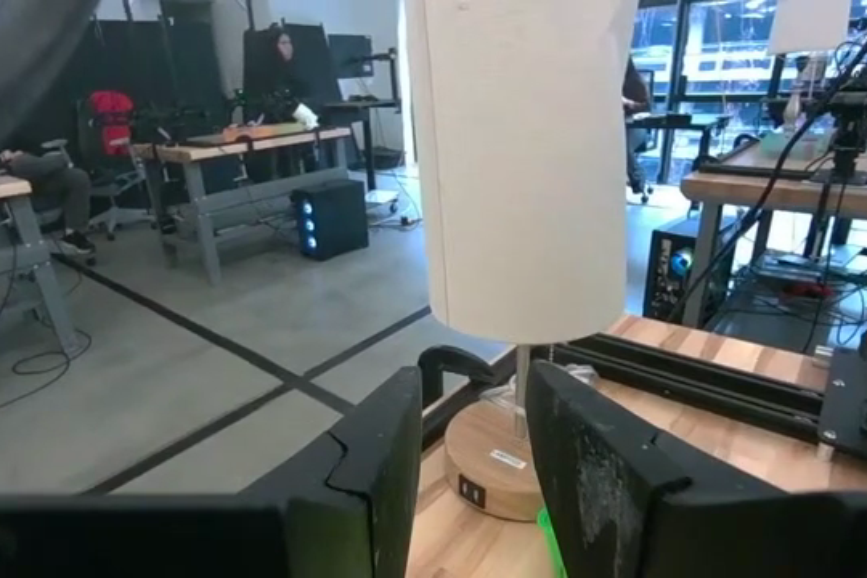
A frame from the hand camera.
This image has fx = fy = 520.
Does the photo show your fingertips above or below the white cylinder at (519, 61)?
Below.
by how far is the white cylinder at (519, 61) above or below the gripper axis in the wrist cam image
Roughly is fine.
Up: 80 millimetres.
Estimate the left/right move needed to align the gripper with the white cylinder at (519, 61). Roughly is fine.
Right: 40 millimetres.
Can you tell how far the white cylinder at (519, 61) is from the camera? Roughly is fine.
303 millimetres.
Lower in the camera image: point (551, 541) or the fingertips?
Point (551, 541).
